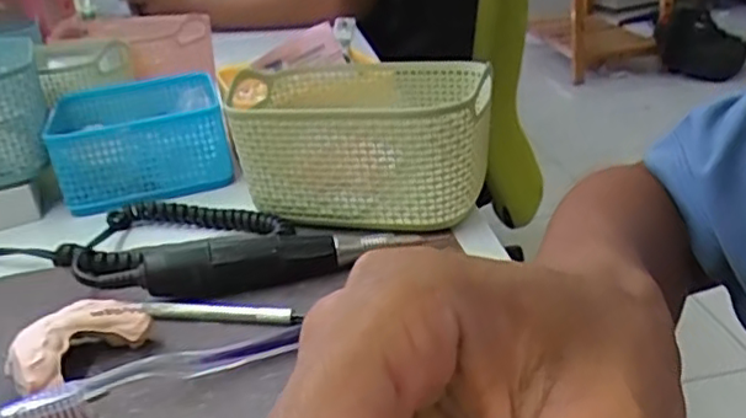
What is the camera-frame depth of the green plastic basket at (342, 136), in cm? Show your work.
Opposite edges: (231, 136), (489, 136)
True size across the line of sight ≈ 17.6 cm
Apparent size = 489 - 231 = 258 px
Focal length ≈ 730 px
Distance from the camera = focal length · true size / apparent size = 730 · 17.6 / 258 = 49.8 cm
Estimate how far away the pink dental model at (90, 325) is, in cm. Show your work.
Opposite edges: (4, 373), (140, 306)
True size across the line of sight ≈ 7.3 cm
Apparent size = √((140 - 4)² + (373 - 306)²) = 152 px
Distance from the camera = focal length · true size / apparent size = 730 · 7.3 / 152 = 35.1 cm
